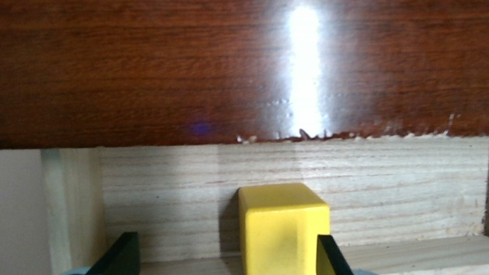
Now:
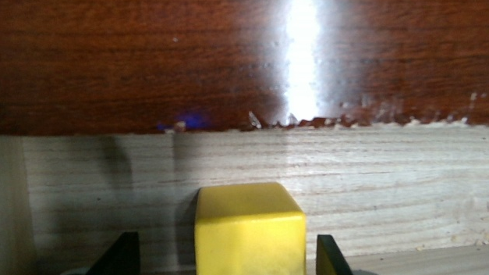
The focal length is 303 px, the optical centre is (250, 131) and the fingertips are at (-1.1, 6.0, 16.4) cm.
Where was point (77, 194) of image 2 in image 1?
[141, 192]
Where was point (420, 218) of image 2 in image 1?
[419, 213]
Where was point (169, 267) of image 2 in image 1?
[213, 253]
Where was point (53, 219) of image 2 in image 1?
[121, 213]
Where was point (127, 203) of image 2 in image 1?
[180, 200]
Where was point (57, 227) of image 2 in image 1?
[124, 220]
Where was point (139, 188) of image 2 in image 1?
[190, 188]
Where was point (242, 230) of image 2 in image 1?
[280, 218]
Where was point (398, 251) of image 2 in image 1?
[402, 240]
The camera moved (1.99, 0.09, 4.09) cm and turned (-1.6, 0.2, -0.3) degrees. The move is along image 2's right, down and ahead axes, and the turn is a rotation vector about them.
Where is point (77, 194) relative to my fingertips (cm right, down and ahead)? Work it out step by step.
Match in image 1: (141, 192)
Lens distortion: small
Corrected for the turn = (141, 192) rotated by (1.6, -0.2, 0.3) degrees = (140, 183)
Parallax in x = 140 - 77 = 63 px
Pixels from centre = 140 - 250 = -110 px
Depth = (focal length * move right - pixels from centre * move ahead) / parallax = (303 * 1.99 - (-110) * 4.09) / 63 = (602.97 - (-449.9)) / 63 = 1052.87 / 63 = 16.7 cm
Right of the camera ~ -9.7 cm
Down from the camera ~ 3.5 cm
Offset = (right, down, depth) - fingertips = (-9.7, 3.5, 16.7) - (-1.1, 6.0, 16.4) = (-8.6, -2.5, 0.3) cm
Between the fingers? no
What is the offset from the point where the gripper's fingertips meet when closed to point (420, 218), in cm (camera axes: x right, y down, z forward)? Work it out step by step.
Match in image 1: (419, 213)
Lens distortion: small, but there's too little parallax to triangulate reliably
Estimated depth ~ 19.6 cm
Right of the camera = (x - centre x) * depth / focal length = (420 - 250) * 19.6 / 303 = 11.0 cm
Down from the camera = (y - centre y) * depth / focal length = (218 - 131) * 19.6 / 303 = 5.6 cm
Offset = (right, down, depth) - fingertips = (11.0, 5.6, 19.6) - (-1.1, 6.0, 16.4) = (12.1, -0.4, 3.2) cm
Between the fingers? no
